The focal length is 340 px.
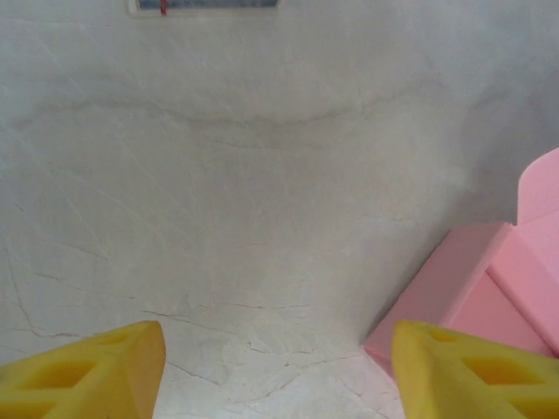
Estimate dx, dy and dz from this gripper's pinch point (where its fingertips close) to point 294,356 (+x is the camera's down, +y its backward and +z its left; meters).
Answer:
(0.047, -0.099, -0.011)

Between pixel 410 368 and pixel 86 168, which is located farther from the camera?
pixel 86 168

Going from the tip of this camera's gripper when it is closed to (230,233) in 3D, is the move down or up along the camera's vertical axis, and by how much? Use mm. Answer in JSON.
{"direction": "up", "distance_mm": 23}

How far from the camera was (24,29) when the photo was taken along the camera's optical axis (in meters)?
0.172

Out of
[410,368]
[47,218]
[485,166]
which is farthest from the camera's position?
[485,166]

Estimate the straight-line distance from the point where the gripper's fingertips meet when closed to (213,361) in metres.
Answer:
0.103

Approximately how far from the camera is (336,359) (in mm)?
198

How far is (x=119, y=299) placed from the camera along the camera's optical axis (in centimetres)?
17.1

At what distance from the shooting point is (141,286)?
174 millimetres

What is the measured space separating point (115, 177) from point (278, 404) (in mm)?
150

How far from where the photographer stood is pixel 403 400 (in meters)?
0.087

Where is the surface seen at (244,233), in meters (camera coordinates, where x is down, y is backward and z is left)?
(0.013, -0.191, 0.016)

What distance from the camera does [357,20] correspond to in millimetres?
226

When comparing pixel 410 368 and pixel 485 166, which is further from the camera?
pixel 485 166

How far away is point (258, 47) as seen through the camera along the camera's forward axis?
20.5 cm

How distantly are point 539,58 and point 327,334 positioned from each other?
0.271m

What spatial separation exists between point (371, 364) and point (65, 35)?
0.249 metres

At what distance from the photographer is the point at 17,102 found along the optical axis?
16.8 centimetres

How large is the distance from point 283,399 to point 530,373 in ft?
0.493

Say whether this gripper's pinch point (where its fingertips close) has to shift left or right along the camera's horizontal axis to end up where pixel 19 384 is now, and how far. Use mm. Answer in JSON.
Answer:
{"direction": "left", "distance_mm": 47}

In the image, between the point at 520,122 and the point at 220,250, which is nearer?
the point at 220,250

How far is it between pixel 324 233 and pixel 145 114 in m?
0.120

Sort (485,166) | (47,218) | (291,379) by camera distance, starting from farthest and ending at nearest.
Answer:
(485,166)
(291,379)
(47,218)

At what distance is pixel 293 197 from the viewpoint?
0.660 ft

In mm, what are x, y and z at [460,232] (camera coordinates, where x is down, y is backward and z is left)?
(14, -218, -119)

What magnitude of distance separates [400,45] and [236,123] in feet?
0.428

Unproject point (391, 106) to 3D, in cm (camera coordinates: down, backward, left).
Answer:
(-6.9, -22.6, -7.8)
